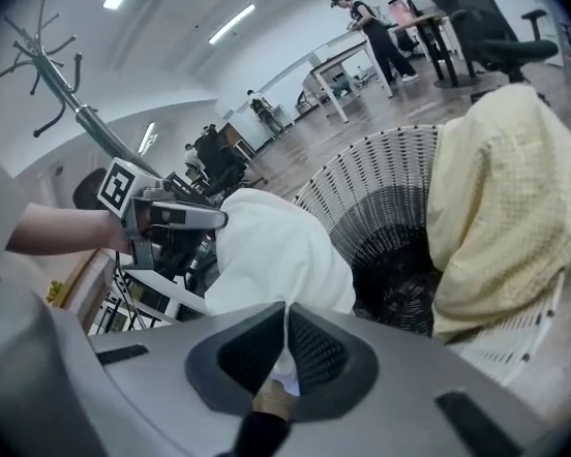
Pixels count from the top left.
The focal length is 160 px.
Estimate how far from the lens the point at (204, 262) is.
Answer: Approximately 1.30 m
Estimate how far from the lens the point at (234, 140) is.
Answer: Approximately 4.67 m
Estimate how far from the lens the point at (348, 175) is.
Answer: Approximately 0.35 m
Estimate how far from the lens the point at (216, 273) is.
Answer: Approximately 1.28 m
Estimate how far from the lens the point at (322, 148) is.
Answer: Approximately 1.57 m
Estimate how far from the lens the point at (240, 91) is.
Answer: Approximately 3.59 m
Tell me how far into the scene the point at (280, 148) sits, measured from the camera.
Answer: Approximately 2.95 m
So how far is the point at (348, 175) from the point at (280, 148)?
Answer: Approximately 3.01 m
